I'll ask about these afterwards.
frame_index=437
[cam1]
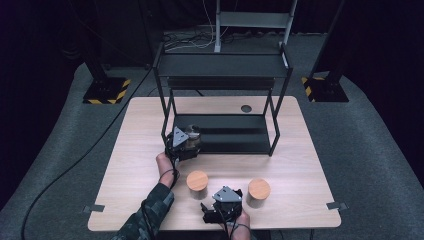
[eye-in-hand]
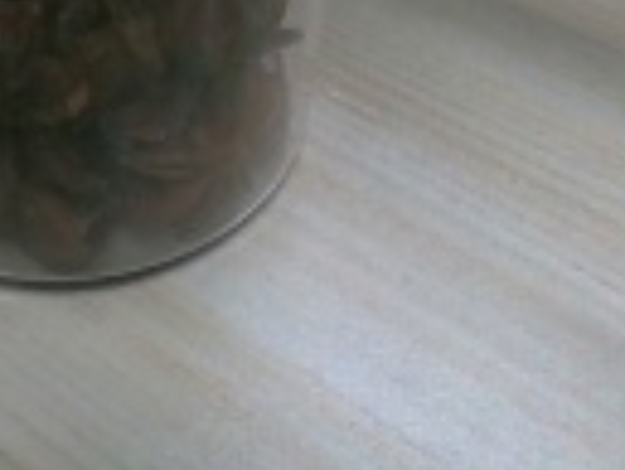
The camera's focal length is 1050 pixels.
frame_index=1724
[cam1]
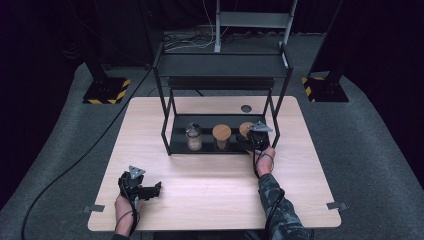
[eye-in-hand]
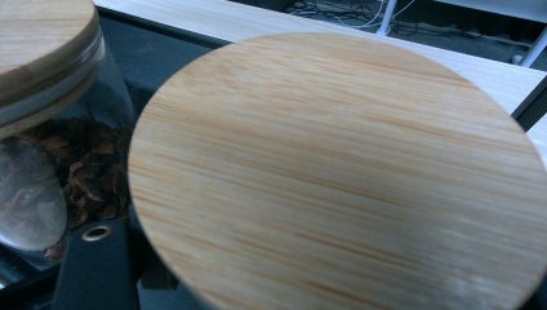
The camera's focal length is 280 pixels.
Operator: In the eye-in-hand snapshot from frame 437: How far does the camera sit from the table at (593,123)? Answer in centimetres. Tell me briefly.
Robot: 15 cm or so.
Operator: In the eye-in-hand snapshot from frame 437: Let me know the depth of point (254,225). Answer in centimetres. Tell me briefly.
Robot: Depth: 13 cm.
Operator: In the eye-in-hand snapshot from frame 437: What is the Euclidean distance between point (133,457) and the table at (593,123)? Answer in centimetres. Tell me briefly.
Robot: The distance is about 8 cm.
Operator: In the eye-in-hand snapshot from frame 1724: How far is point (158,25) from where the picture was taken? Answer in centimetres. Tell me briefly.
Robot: I'd say 26 cm.
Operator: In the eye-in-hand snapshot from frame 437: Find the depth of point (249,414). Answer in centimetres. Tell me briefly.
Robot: I'd say 12 cm.
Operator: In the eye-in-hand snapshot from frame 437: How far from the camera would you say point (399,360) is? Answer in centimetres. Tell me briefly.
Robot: It's 12 cm away.
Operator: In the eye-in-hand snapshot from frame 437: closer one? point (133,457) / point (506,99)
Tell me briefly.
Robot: Point (133,457) is in front.
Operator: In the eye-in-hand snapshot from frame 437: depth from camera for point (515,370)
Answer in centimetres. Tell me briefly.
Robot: It's roughly 13 cm from the lens.
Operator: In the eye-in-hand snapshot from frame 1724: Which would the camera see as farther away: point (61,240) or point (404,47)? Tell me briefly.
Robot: Point (404,47) is deeper.
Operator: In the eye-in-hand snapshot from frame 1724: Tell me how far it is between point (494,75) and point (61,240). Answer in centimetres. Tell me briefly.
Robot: Close to 35 cm.
